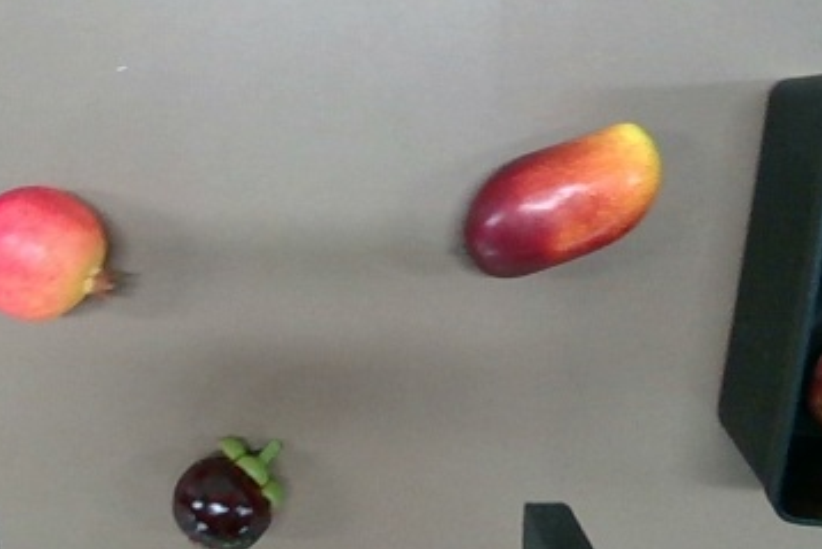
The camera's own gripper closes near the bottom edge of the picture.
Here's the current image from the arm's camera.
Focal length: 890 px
what's the forward distance to the box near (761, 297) from the fingertips along the gripper's axis
(in inches)
Something like 13.5 in.
what's the forward distance to the mangosteen from the fingertips along the gripper's axis
(in inches)
Something like 13.9 in.
what's the forward distance to the mango from the fingertips along the gripper's axis
(in inches)
Something like 12.8 in.
what's the forward distance to the round fruit from the fingertips along the gripper's axis
(in inches)
Something like 13.0 in.
The round fruit, left of the hand or right of it?
Looks like left.
How far do I shift left or right to line up with the box? (in inches)
Probably 10.3 in right.
What side-to-side motion aligns the claw with the mango? (in inches)
Around 5.5 in right.
For the tool to point directly at the mango, does it move up or down in the camera picture?
It's up.
